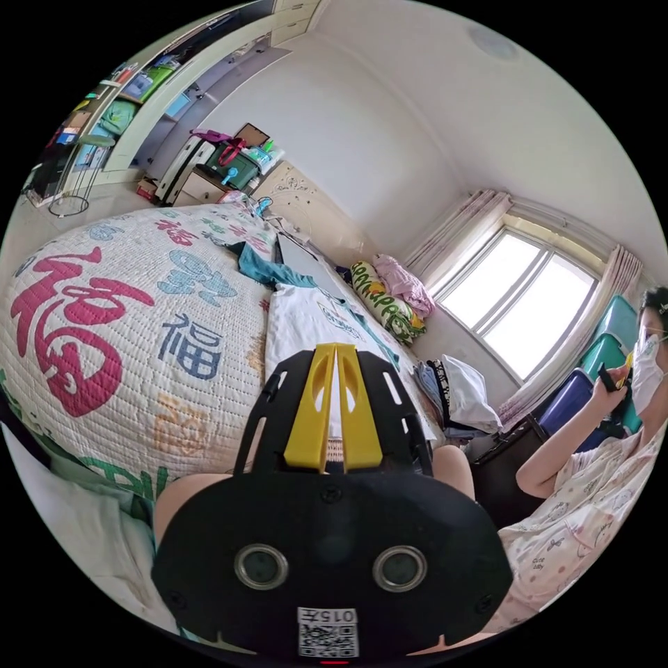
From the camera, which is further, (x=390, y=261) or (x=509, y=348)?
(x=390, y=261)

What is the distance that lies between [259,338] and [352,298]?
160.9cm

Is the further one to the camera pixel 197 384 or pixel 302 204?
pixel 302 204

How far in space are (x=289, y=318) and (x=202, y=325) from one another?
29.7 cm

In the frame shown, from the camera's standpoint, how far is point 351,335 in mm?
897

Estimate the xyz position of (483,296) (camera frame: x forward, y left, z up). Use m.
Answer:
(2.373, -2.162, 0.659)

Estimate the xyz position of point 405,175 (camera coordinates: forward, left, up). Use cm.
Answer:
(246.1, -114.4, 276.3)

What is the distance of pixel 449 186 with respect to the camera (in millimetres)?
2632

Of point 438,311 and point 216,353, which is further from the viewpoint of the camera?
point 438,311

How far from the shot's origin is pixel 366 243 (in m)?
3.069

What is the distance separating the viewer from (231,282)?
53.1 centimetres

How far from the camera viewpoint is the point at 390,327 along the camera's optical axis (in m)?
2.274

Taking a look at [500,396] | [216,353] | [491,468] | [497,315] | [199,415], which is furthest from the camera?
[497,315]

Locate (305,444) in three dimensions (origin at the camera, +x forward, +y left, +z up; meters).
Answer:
(0.065, 0.012, -0.038)

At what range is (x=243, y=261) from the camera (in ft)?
2.110

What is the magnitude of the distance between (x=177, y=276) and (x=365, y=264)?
2815 mm

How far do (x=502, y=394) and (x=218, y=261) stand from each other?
250.3 centimetres

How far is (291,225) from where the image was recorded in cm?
225.4

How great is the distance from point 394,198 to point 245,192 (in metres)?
2.344

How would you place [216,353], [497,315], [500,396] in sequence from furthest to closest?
1. [497,315]
2. [500,396]
3. [216,353]

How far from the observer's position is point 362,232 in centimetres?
294.5

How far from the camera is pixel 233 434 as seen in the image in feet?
0.841

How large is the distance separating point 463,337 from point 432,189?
8.975 feet
